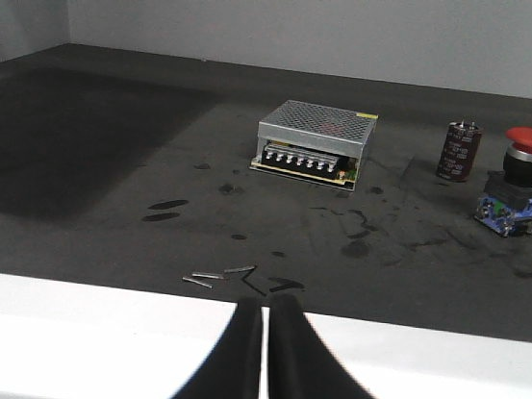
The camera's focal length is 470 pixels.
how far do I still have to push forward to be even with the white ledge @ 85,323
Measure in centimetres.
7.8 cm.
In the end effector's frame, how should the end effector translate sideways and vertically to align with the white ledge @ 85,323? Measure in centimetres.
7.8 cm left, 5.2 cm down.
